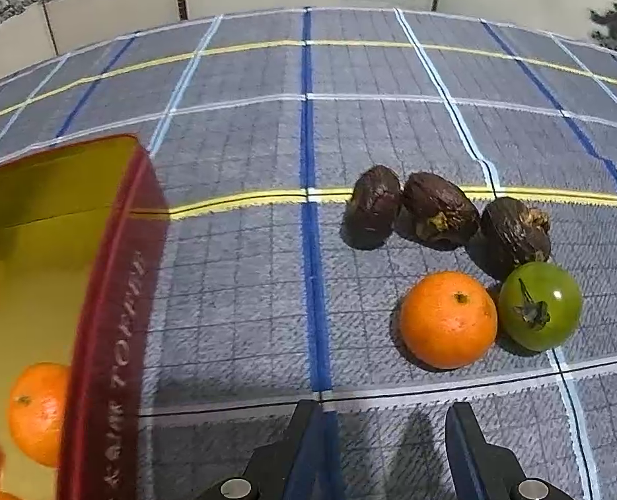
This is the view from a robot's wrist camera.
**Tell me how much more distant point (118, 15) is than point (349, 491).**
Depth difference is 60.8 cm.

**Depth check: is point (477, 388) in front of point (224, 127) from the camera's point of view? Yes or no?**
yes

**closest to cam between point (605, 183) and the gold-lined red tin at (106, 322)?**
The gold-lined red tin at (106, 322) is closer to the camera.

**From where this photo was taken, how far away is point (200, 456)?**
Around 13.4 cm.

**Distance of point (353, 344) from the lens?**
It's roughly 15.9 cm from the lens.

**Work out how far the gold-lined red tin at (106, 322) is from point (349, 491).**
I get 10.4 cm.

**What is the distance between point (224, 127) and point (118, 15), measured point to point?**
I get 75.7 cm.

